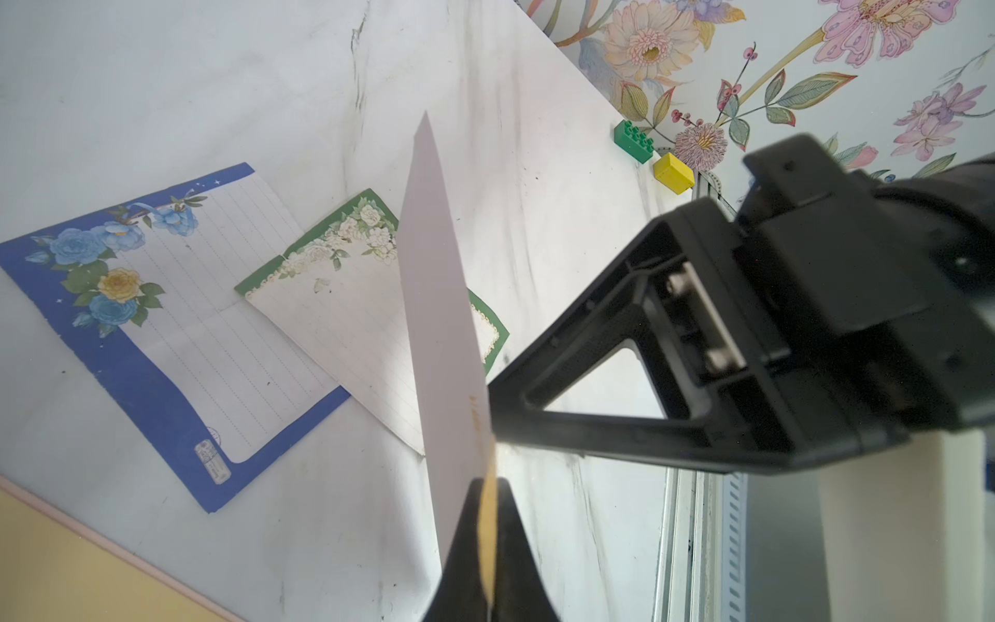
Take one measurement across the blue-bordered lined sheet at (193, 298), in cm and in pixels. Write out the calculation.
Actual size ≈ 16.8 cm
Edges: (116, 206), (307, 433)
Apparent size = √((307 - 116)² + (433 - 206)²) = 297 px
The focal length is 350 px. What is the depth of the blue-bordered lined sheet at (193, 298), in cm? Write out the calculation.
Distance = focal length · actual size / apparent size = 350 · 16.8 / 297 = 19.8 cm
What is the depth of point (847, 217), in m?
0.08
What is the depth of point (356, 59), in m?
0.33
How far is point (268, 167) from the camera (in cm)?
25.6
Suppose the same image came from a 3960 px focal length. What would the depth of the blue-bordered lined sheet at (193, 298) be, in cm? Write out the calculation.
Distance = focal length · actual size / apparent size = 3960 · 16.8 / 297 = 224.0 cm
